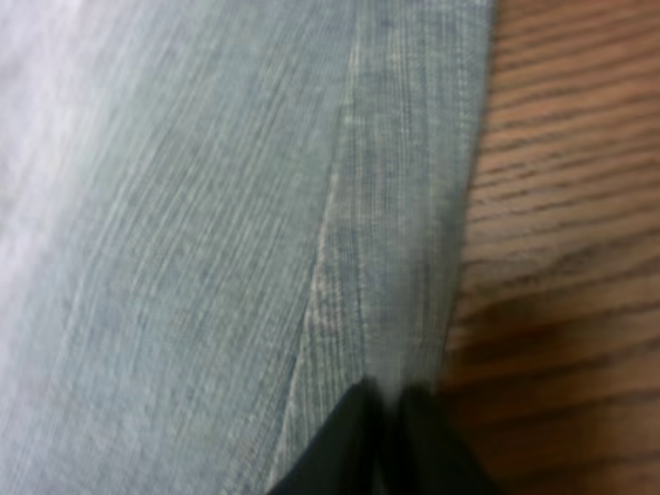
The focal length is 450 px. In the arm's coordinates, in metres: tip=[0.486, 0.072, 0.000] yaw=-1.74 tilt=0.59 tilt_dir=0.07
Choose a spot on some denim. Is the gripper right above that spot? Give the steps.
Denim: pixel (157, 206)
Where the gripper would land: (389, 404)
Offset right in the picture ≈ -0.063 m
Offset up in the picture ≈ 0.048 m
Picture right, in the arm's axes = (cos(yaw), sin(yaw)) = (cos(-1.74), sin(-1.74)) = (-0.168, -0.986)
Picture up, in the arm's axes = (-sin(yaw), cos(yaw)) = (0.986, -0.168)
Move = offset right × picture right + offset up × picture up = -0.063 × (-0.168, -0.986) + 0.048 × (0.986, -0.168) = (0.058, 0.054) m
Target = tip + move = (0.486, 0.072) + (0.058, 0.054) = (0.544, 0.126) m
Length of the move = √(0.058² + 0.054²) = 0.079 m
Lined up (within 0.02 m)? 0.079 ≥ 0.02, so no
